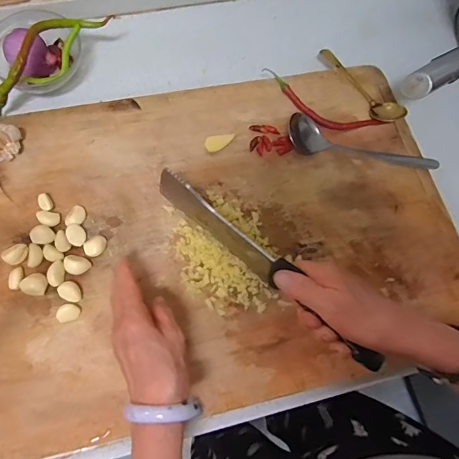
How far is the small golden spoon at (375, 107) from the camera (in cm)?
53.8
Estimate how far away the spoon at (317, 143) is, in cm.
50.6
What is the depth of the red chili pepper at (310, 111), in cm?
52.5
